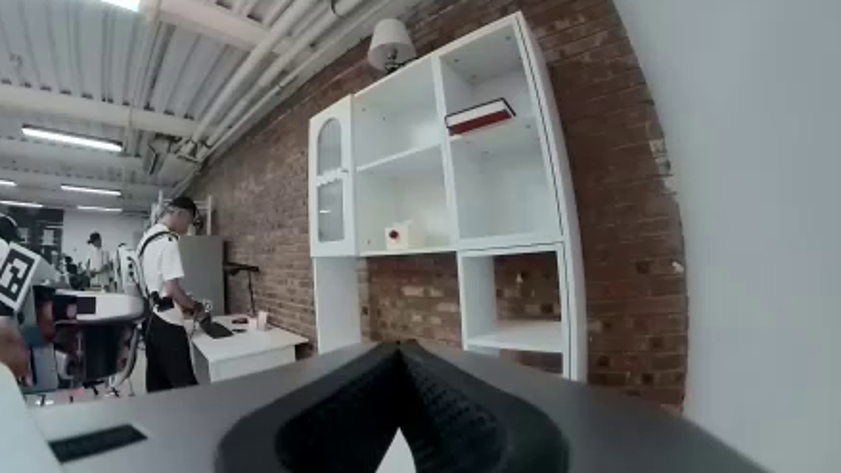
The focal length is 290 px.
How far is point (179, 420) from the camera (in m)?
0.045
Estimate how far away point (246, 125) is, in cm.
278.3
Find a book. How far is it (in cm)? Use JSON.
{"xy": [479, 115], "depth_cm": 72.1}
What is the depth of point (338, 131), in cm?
118.7
